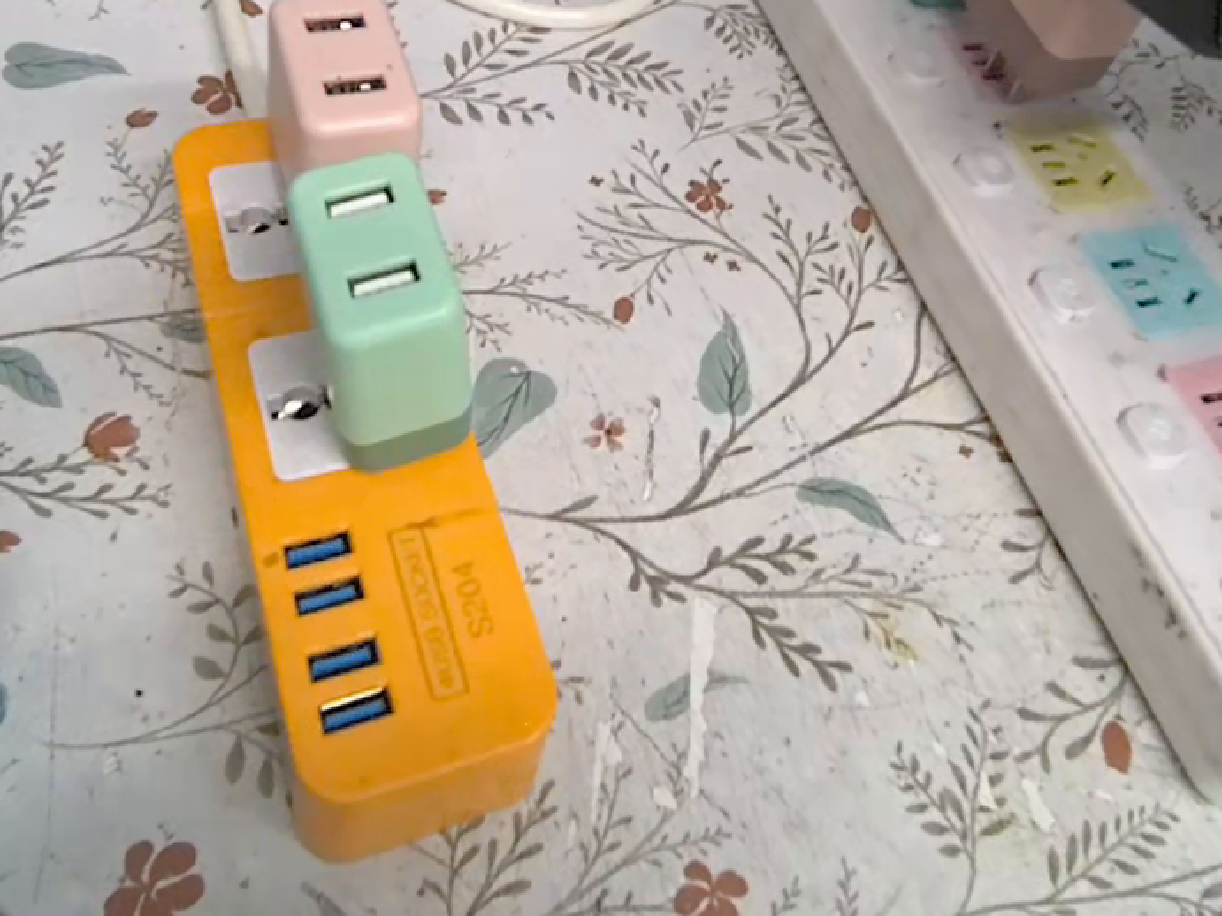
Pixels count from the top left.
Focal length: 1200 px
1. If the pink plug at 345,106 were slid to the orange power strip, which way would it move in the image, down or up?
down
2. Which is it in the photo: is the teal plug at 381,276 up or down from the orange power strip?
up
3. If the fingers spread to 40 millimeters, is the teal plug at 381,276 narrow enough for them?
Yes.
